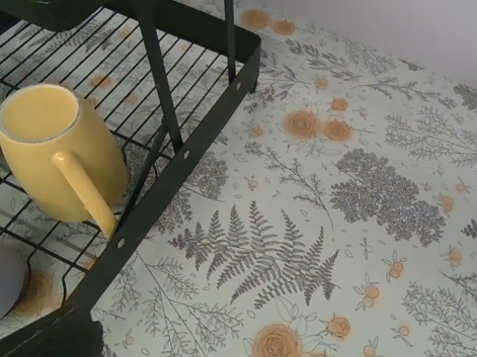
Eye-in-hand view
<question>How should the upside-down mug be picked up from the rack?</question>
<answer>Grip it gently by the handle or around the body and lift it straight up so it doesn't knock against the rack.</answer>
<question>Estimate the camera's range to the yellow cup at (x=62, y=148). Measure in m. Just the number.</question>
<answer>0.30</answer>
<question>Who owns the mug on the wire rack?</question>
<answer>I can't tell from the photo who owns the mug.</answer>
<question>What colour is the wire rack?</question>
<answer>Black</answer>
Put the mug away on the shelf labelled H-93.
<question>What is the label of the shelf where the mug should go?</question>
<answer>H-93</answer>
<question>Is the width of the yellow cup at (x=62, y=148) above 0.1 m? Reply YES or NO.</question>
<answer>NO.</answer>
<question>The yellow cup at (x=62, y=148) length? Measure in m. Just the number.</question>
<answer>0.12</answer>
